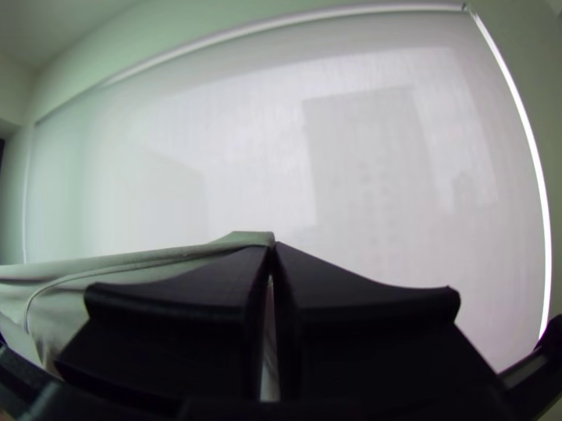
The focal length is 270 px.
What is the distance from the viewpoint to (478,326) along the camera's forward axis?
0.46 m

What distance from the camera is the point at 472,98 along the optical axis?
1.588 ft

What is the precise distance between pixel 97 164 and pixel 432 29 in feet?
3.32

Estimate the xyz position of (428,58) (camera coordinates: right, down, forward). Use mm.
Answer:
(364, -354, 501)

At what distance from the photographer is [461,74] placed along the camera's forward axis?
1.591ft

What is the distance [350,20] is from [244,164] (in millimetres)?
459

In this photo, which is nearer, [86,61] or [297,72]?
[297,72]

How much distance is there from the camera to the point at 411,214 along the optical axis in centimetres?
50.8

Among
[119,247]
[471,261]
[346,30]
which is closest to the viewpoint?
[471,261]

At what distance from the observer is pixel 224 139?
0.58 m

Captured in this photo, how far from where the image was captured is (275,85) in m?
0.57

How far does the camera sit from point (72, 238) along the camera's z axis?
0.65 m

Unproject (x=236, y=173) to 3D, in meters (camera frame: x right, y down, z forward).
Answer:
(-0.096, -0.080, 0.574)

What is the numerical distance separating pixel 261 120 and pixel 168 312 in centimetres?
57.3

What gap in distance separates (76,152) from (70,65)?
0.40 m

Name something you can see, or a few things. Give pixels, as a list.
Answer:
- shirt (94, 274)

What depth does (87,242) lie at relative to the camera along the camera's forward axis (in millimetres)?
641

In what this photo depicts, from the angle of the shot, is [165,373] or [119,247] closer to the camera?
[165,373]
